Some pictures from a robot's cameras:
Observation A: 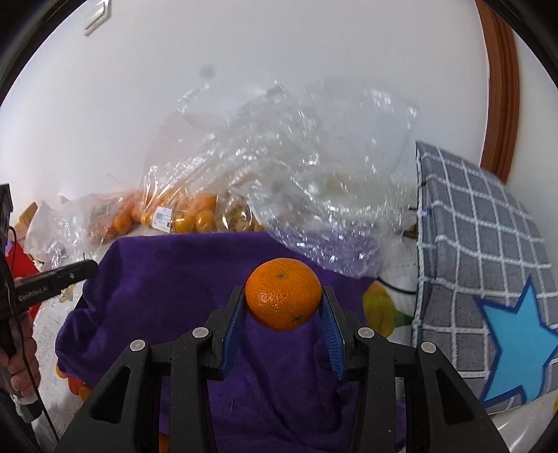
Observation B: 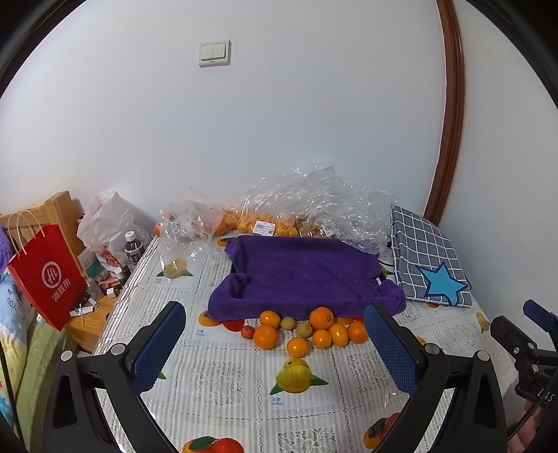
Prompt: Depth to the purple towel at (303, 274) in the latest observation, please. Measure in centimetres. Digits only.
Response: 46.9

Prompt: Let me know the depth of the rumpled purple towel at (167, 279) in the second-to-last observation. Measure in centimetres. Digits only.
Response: 23.8

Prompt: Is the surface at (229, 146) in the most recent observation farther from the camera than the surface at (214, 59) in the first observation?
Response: Yes.

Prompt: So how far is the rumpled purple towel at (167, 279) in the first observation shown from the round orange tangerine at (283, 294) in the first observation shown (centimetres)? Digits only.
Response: 20.0

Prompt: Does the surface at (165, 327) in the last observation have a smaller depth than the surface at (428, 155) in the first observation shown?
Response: Yes.

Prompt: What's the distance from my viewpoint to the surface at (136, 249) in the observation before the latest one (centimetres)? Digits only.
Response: 25.6

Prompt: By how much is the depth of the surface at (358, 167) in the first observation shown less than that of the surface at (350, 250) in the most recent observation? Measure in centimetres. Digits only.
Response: 32.6

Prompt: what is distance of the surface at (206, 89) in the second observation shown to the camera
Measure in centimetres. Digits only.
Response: 46.7

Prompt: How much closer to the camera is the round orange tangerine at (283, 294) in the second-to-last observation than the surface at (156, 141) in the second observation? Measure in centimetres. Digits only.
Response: 43.0

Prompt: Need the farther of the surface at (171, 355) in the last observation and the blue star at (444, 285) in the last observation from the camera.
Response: blue star at (444, 285) in the last observation

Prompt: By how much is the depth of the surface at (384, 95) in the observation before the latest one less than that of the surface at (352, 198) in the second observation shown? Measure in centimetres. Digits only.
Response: 40.2

